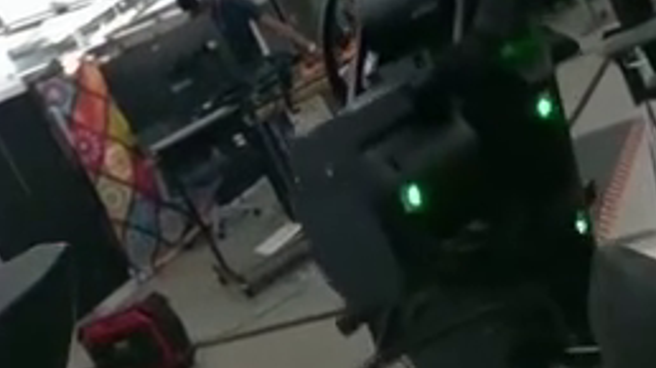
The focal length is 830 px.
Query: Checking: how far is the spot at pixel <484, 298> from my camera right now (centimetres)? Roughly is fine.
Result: about 35cm
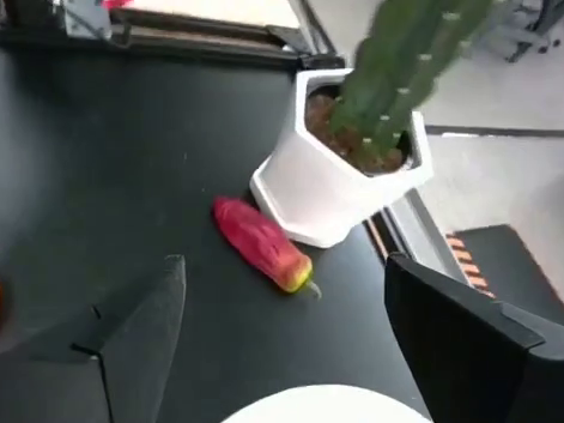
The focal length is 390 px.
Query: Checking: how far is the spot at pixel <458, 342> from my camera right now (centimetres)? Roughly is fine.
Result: about 8cm
